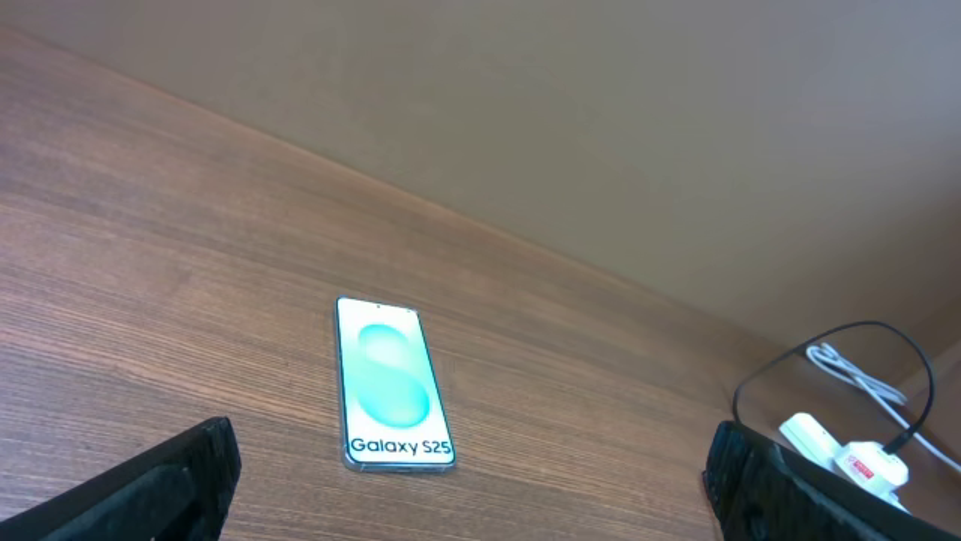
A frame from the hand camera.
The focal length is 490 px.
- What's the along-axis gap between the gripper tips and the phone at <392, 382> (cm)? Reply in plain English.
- Ignoring sideways offset, the phone at <392, 382> is ahead of the fingertips along the tool axis by 19.7 cm.
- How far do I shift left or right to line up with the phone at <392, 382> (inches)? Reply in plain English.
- Centering the tool tip on the phone at <392, 382> calls for a sideways translation of 2.4 in to the left.
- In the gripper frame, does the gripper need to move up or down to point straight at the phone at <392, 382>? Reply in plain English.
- In the end effector's frame, pointing straight at the phone at <392, 382> requires the gripper to move down.
